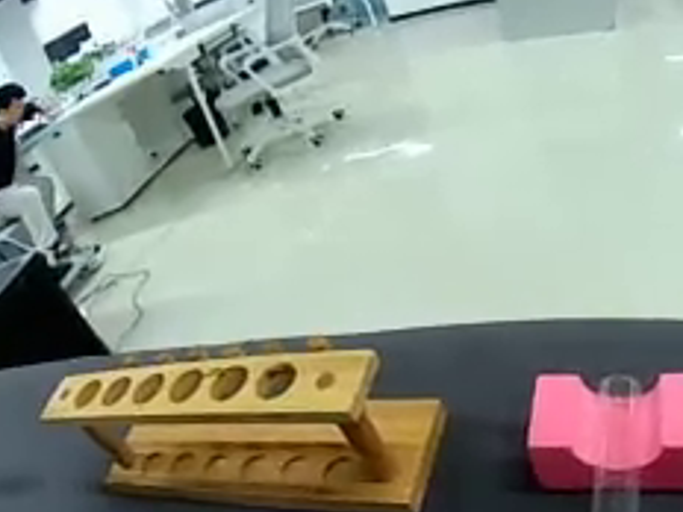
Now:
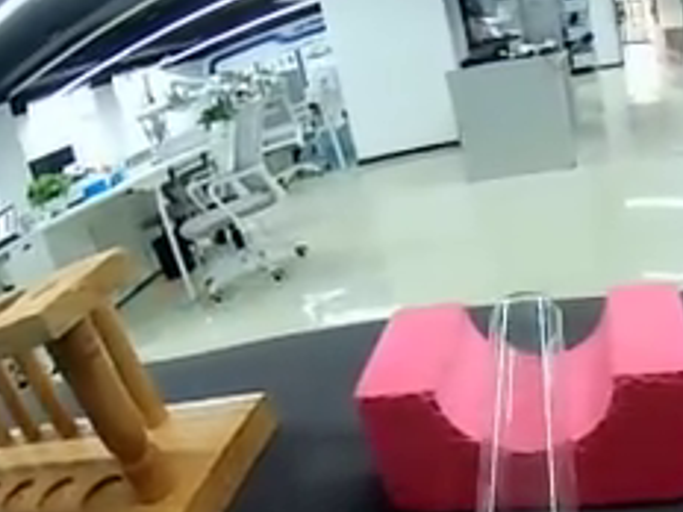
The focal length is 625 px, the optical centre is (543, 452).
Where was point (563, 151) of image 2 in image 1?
[602, 14]
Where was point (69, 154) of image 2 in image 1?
[84, 31]
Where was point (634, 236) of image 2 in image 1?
[673, 103]
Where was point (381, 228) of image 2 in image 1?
[418, 87]
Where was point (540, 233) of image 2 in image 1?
[579, 96]
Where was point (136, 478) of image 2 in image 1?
[375, 469]
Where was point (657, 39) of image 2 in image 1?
out of view
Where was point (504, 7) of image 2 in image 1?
out of view
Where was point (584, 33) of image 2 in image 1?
out of view
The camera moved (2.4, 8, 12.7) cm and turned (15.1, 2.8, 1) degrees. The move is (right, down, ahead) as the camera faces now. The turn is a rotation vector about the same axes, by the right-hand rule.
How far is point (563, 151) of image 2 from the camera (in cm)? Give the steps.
In image 1: (602, 14)
Lens distortion: too large to triangulate
Depth by eye: about 347.6 cm
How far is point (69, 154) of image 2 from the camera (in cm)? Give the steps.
In image 1: (84, 31)
Lens distortion: too large to triangulate
Depth by eye: about 450.1 cm
